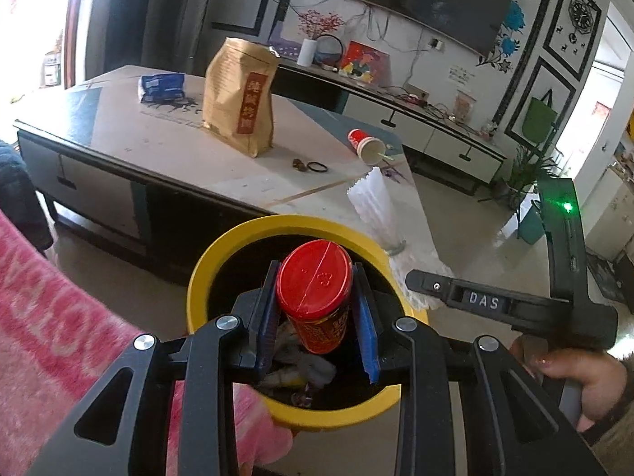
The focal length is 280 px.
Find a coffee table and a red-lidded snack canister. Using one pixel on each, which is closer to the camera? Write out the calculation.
Coffee table: pixel (184, 159), depth ≈ 54.8 cm
Red-lidded snack canister: pixel (315, 285), depth ≈ 9.6 cm
Depths: 9.6 < 54.8
Closer: red-lidded snack canister
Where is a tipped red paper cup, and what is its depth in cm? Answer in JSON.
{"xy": [364, 145], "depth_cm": 74.8}
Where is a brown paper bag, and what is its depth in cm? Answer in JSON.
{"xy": [240, 100], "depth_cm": 55.2}
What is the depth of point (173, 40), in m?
1.561
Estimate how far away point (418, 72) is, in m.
1.860
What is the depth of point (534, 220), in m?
1.617
